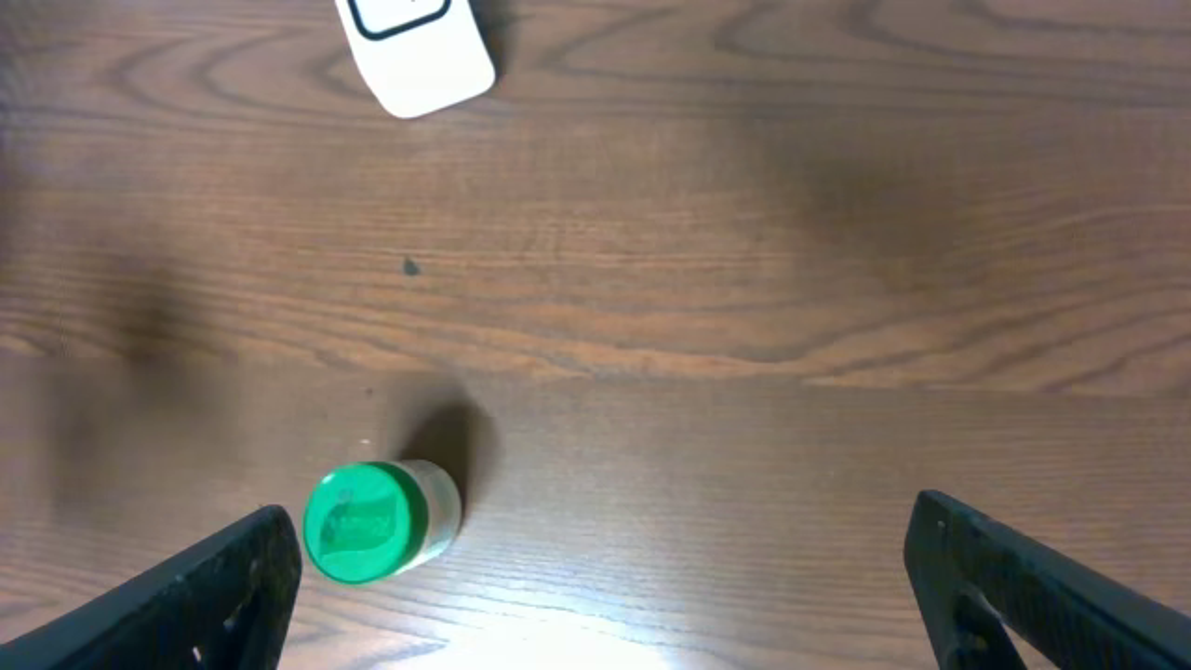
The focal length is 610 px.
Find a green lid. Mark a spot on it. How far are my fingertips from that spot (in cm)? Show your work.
Where the fingertips would meet: at (588, 554), depth ≈ 9.5 cm
Green lid: at (365, 520), depth ≈ 31.7 cm
Ahead = object depth − fingertip depth = 31.7 − 9.5 = 22.2 cm
Right of the fingertips ≈ -11.8 cm
Down from the fingertips ≈ 6.4 cm
Total distance = √(ahead² + right² + down²) = √(22.2² + (-11.8)² + 6.4²) = 25.9 cm
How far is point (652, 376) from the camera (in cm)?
40.7
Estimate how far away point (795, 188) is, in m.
0.416
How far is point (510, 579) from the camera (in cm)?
39.6
